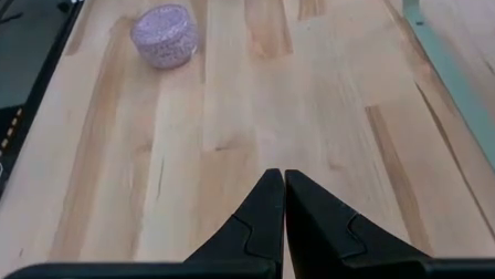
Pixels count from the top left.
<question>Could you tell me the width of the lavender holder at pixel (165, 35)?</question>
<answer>~5.7 centimeters.</answer>
